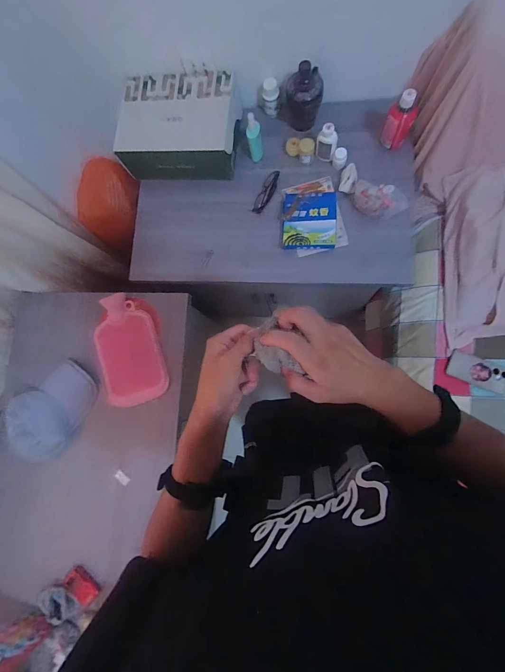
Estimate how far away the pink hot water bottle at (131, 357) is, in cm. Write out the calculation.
Opposite edges: (117, 293), (138, 405)
Real size ≈ 31.1 cm
Size in pixels = √((138 − 117)² + (405 − 293)²) = 114 px
Focal length ≈ 310 px
Depth = focal length × real size / size in pixels = 310 × 31.1 / 114 = 84.6 cm
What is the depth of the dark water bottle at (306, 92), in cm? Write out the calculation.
Opposite edges: (304, 60), (303, 132)
Real size ≈ 20.9 cm
Size in pixels = √((304 − 303)² + (132 − 60)²) = 72 px
Depth = focal length × real size / size in pixels = 310 × 20.9 / 72 = 90.0 cm
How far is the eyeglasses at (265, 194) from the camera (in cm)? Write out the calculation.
Opposite edges: (277, 170), (256, 214)
Real size ≈ 13.7 cm
Size in pixels = √((277 − 256)² + (214 − 170)²) = 49 px
Depth = focal length × real size / size in pixels = 310 × 13.7 / 49 = 86.7 cm
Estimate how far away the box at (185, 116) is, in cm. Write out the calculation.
Opposite edges: (117, 122), (239, 122)
Real size ≈ 34.6 cm
Size in pixels = 239 − 117 = 122 px
Depth = focal length × real size / size in pixels = 310 × 34.6 / 122 = 87.9 cm
